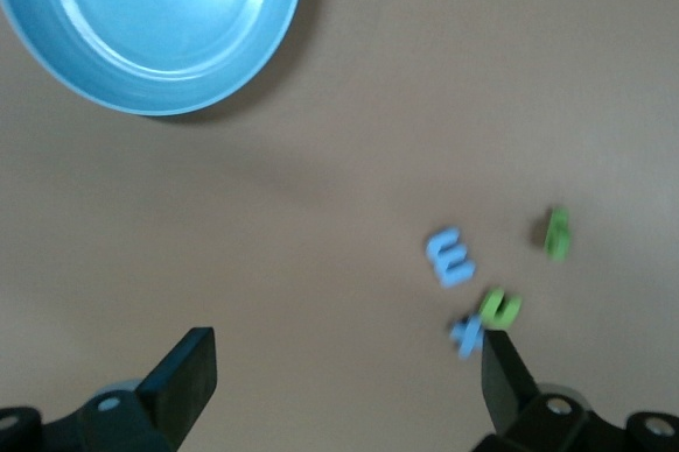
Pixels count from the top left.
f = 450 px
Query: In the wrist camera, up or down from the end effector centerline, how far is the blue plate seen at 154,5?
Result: 16.8 centimetres up
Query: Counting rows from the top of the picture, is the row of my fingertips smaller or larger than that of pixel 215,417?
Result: smaller
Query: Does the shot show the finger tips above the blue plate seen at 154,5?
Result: no
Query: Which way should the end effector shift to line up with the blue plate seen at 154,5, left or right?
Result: left
